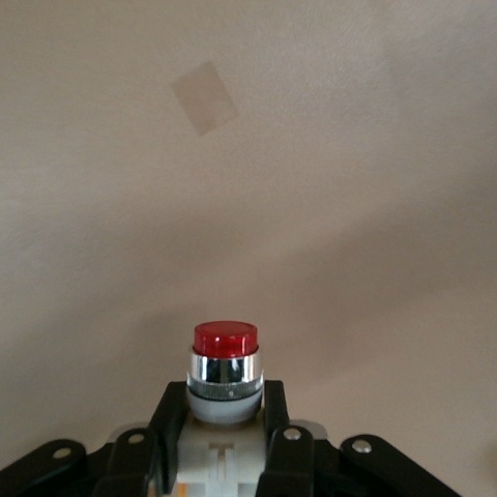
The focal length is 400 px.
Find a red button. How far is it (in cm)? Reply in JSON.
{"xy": [218, 339], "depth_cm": 14.4}
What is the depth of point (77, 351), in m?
0.233
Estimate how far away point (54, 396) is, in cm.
23.9
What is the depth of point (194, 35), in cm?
19.4
